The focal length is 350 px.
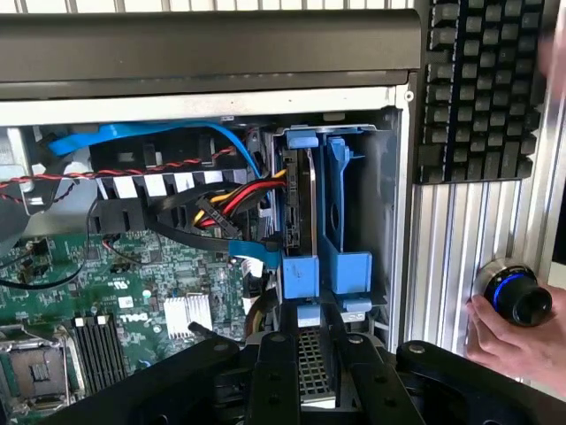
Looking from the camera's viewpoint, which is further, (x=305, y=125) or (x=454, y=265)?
(x=454, y=265)

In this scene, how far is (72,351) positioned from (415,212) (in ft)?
1.292

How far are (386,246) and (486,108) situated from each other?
0.681 ft

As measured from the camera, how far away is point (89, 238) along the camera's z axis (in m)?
0.331

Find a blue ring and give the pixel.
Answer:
(517, 297)

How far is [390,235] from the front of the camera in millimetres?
216

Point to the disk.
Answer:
[306, 208]

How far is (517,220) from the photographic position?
0.406 metres

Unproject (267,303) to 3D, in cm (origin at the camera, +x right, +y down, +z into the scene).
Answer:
(-1.3, 7.3, 29.2)

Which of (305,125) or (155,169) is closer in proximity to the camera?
(305,125)

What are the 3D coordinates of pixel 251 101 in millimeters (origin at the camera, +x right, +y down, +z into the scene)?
(-15, -56, 170)

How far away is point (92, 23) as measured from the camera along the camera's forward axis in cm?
15.5

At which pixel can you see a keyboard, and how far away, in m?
(482, 88), 0.324 m

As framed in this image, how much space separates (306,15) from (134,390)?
0.556 feet

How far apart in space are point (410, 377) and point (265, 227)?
0.186 m

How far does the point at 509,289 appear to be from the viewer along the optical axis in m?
0.388

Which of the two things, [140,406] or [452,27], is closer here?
[140,406]

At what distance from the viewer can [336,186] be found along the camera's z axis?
0.234 m

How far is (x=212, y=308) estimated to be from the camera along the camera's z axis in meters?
0.365

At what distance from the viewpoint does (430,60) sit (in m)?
0.324
